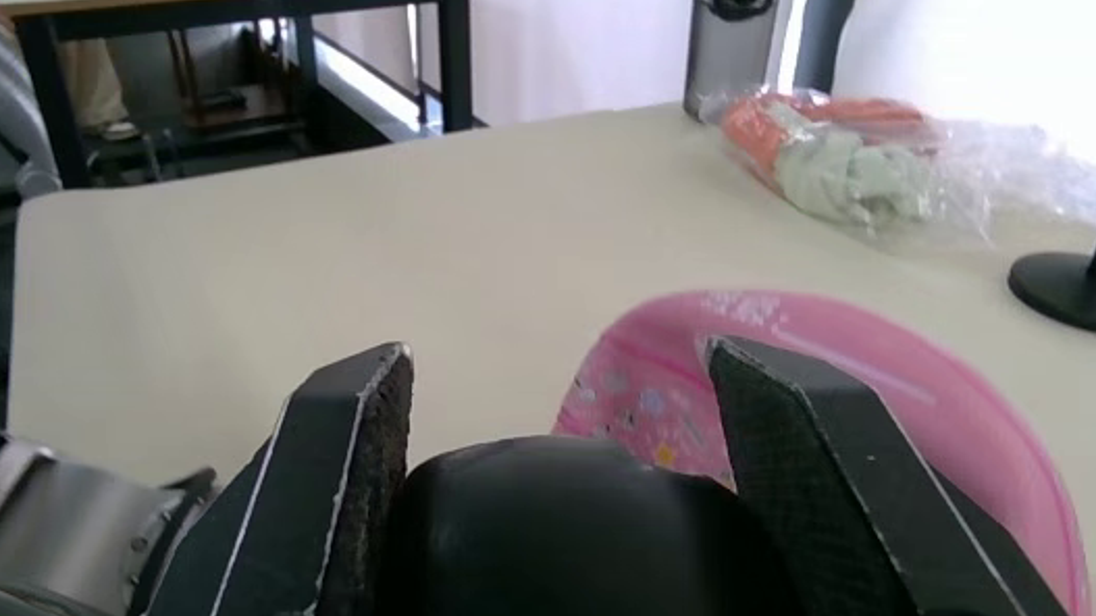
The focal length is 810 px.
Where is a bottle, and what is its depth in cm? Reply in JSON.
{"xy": [733, 30], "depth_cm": 84.2}
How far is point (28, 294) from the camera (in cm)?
62.1
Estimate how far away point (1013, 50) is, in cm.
83.3
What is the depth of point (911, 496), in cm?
6.2
